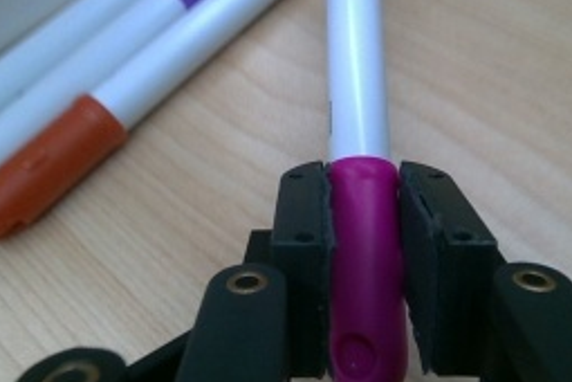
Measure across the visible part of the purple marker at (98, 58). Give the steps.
Real span ≈ 1.2 cm
Opposite edges: (85, 43), (110, 73)
Apparent span = √((110 - 85)² + (73 - 43)²) = 39 px
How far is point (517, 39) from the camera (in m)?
0.164
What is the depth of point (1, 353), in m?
0.121
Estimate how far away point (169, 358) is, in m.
0.064
